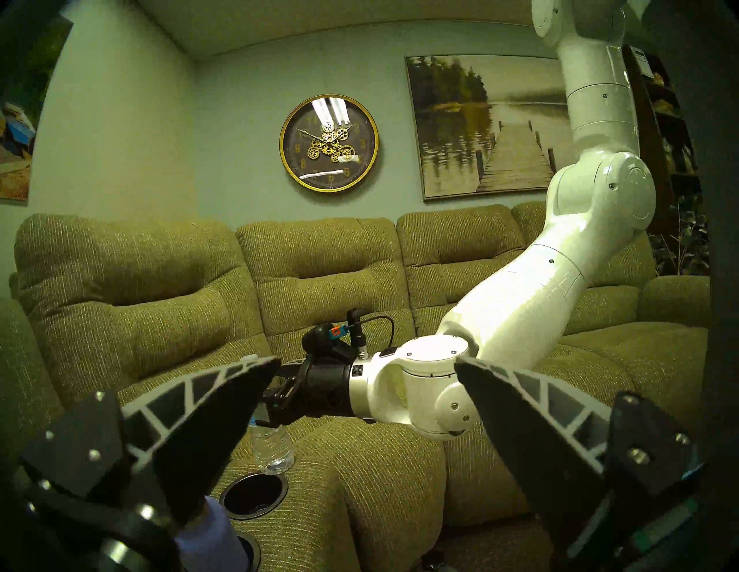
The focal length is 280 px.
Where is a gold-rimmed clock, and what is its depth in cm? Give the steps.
Location: (329, 139)
Edge pixels: (279, 143), (378, 143)
Size in pixels = 378 - 279 = 99 px
Real size ≈ 59.4 cm
Depth = focal length * real size / size in pixels = 280 * 59.4 / 99 = 168.0 cm
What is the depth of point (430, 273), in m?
1.296
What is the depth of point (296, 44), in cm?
162.1
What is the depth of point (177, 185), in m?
1.537
